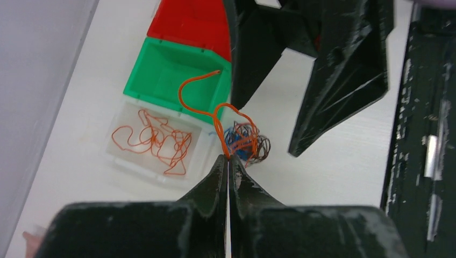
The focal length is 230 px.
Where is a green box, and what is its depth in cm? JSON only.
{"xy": [171, 62], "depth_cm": 49.9}
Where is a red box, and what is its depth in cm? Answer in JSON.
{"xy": [189, 21], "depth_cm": 52.0}
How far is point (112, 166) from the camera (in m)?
0.493
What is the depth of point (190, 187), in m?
0.418
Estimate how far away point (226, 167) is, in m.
0.118
